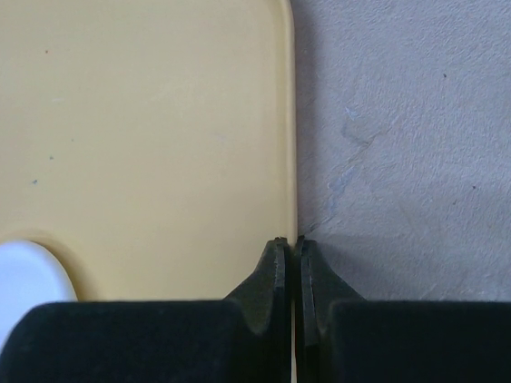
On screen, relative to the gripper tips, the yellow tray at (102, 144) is higher.
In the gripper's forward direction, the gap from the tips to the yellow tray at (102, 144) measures 3.8 centimeters.
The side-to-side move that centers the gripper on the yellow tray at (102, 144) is 8.1 centimeters to the left.
